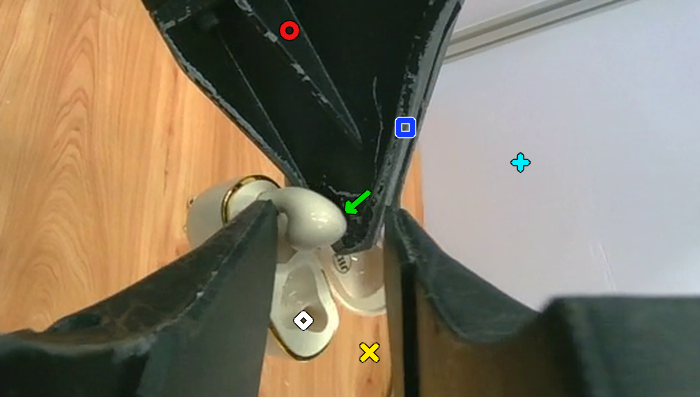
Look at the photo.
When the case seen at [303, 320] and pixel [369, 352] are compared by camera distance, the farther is pixel [369, 352].
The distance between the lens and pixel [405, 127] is 13.3 cm.
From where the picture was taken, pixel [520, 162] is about 77.8 cm away.
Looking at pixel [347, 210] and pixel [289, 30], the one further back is pixel [347, 210].
